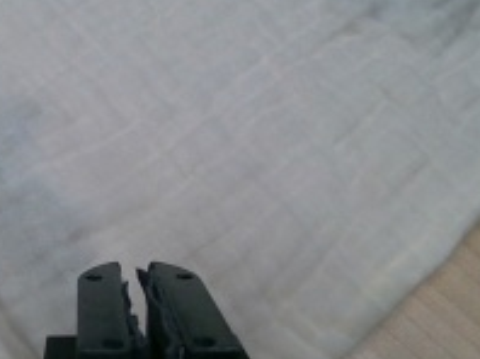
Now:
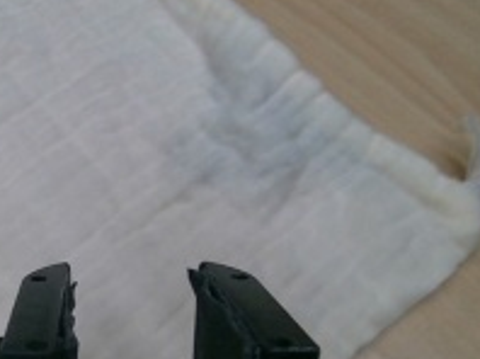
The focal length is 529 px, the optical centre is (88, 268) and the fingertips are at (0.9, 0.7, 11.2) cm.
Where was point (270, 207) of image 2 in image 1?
[444, 38]
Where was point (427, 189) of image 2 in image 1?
out of view
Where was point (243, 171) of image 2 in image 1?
[416, 2]
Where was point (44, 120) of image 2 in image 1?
out of view
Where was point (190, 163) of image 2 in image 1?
out of view
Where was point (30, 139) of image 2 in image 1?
out of view
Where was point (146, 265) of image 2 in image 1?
[320, 86]
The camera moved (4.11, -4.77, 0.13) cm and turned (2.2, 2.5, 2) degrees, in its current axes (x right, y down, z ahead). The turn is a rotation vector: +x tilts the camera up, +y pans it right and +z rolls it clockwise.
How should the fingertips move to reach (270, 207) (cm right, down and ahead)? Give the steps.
Match in image 1: (444, 38)
Lens distortion: small
With the camera's turn undone = (444, 38) rotated by (-2.2, -2.5, -2) degrees = (399, 56)
Parallax in y = 56 − 207 = -151 px
Pixels from centre = 56 − 268 = -212 px
Depth = (focal length × move down − pixels from centre × move ahead) / parallax = (529 × (-4.77) − (-212) × 0.13) / (-151) = (-2523.33 − (-27.56)) / (-151) = -2495.77 / (-151) = 16.5 cm
Right of the camera = (x − centre x) × depth / focal length = (270 − 88) × 16.5 / 529 = 5.7 cm
Down from the camera = (y − centre y) × depth / focal length = (207 − 268) × 16.5 / 529 = -1.9 cm
From the fingertips = (right, down, depth) − fingertips = (5.7, -1.9, 16.5) − (0.9, 0.7, 11.2) = (4.8, -2.6, 5.3) cm
Would the fingertips close on that exact spot? no
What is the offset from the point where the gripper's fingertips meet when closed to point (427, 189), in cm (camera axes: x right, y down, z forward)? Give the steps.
Match in image 1: out of view, so can't triangulate
Depth by eye ≈ 16.8 cm
Right of the camera = (x − centre x) × depth / focal length = (427 − 88) × 16.8 / 529 = 10.8 cm
Down from the camera = (y − centre y) × depth / focal length = (189 − 268) × 16.8 / 529 = -2.5 cm
From the fingertips = (right, down, depth) − fingertips = (10.8, -2.5, 16.8) − (0.9, 0.7, 11.2) = (9.9, -3.2, 5.6) cm
Would the fingertips close on that exact spot? no
